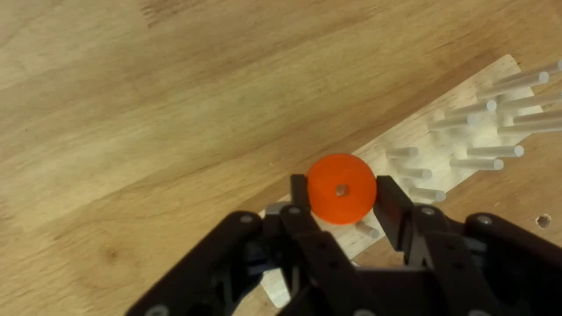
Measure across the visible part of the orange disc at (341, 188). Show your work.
Actual size ~ 3.6 cm
Edge pixels: (340, 153), (343, 224)
Size in pixels = sqrt((343 - 340)**2 + (224 - 153)**2) = 71 px
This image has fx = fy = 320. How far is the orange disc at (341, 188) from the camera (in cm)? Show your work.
Depth = focal length * actual size / size in pixels = 320 * 3.6 / 71 = 16.2 cm
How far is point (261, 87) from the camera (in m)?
0.199
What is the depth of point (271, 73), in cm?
20.0
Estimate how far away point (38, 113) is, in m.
0.179
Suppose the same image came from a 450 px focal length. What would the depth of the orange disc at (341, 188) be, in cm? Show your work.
Depth = focal length * actual size / size in pixels = 450 * 3.6 / 71 = 22.8 cm
